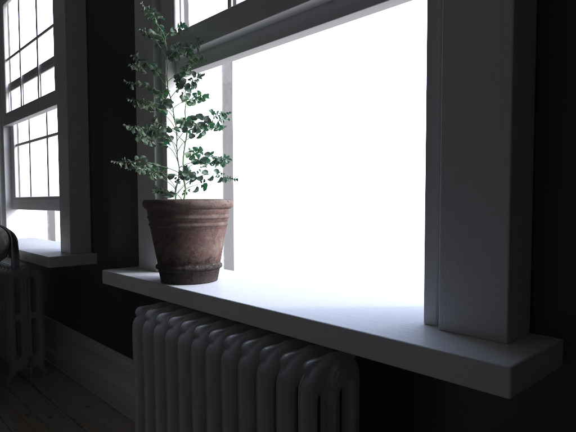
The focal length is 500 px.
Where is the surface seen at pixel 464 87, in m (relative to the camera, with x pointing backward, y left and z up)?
(-1.22, -0.43, 0.34)

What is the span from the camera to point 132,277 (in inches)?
87.2

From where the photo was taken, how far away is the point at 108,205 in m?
3.07

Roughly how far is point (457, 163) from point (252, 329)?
842mm

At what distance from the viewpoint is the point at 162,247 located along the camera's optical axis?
1993 millimetres

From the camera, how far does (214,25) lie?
2012 millimetres

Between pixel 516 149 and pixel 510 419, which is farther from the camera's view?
pixel 510 419

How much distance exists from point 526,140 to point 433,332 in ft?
1.72

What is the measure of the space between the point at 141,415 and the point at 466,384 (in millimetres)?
1443

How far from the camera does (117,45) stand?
2895 millimetres

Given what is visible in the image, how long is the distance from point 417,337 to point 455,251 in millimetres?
234

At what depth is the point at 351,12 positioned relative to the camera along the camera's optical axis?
1567 millimetres

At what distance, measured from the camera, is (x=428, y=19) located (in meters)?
1.32

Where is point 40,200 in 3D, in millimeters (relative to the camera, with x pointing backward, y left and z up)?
(-3833, 1905, 196)

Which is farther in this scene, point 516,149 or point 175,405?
point 175,405

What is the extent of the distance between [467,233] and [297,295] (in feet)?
2.35

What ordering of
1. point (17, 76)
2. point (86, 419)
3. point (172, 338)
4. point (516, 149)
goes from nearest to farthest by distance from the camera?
point (516, 149), point (172, 338), point (86, 419), point (17, 76)

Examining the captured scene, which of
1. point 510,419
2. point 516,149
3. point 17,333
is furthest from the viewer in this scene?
point 17,333

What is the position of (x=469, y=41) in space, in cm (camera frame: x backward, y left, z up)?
(-120, -44, 45)

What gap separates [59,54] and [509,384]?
3.24 meters

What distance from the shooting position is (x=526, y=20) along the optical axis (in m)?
1.17

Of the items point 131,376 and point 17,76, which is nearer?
point 131,376

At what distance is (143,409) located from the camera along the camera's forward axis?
204 centimetres
